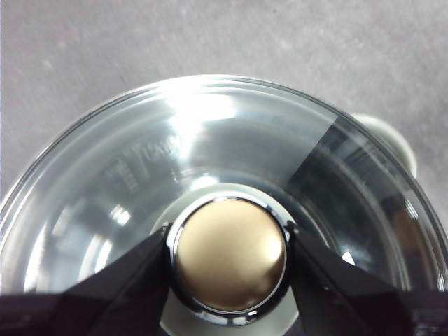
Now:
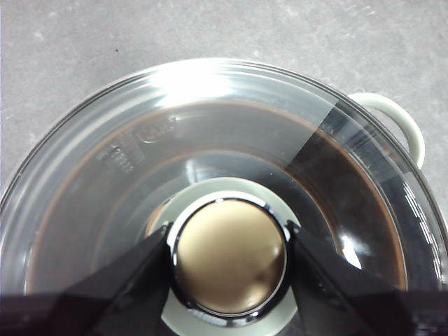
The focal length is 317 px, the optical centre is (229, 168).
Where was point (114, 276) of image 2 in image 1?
on the gripper
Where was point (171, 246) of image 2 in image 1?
moved
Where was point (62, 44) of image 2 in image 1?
[69, 71]
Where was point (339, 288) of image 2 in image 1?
on the gripper
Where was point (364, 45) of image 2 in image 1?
[354, 74]
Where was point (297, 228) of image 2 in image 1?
on the gripper
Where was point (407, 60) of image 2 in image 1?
[395, 88]
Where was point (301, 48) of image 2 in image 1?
[295, 77]
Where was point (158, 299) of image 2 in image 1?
on the gripper
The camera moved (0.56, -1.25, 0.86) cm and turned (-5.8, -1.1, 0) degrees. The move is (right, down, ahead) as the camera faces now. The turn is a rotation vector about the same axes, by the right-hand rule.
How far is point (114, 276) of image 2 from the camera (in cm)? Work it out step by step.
In image 1: it moves with the camera, so can't triangulate
Depth by eye ≈ 8.8 cm
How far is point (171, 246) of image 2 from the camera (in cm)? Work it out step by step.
In image 1: it moved, so can't triangulate
Depth by eye ≈ 11.2 cm
